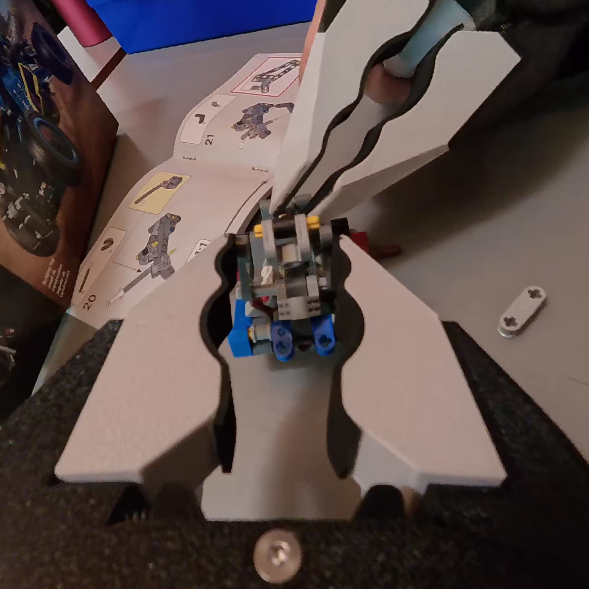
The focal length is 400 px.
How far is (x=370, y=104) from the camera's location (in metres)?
0.265

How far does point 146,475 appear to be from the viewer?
0.063m

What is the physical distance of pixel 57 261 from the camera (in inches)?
9.15

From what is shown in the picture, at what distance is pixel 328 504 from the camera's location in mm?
149

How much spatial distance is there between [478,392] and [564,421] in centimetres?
9.0

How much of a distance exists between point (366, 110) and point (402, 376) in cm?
23.0

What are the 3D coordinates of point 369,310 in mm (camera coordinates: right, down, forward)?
(18, 4, 99)

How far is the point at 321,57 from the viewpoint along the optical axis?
13.7cm

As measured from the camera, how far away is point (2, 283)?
0.195 meters

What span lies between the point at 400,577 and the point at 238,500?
4.80 inches

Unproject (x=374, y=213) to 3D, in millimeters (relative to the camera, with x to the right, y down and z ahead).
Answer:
(43, -44, 214)

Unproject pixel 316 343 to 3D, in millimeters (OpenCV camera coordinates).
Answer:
(8, 19, 154)

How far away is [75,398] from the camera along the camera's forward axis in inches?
2.93

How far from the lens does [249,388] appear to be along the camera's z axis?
0.181 m

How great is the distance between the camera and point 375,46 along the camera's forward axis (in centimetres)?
13.8
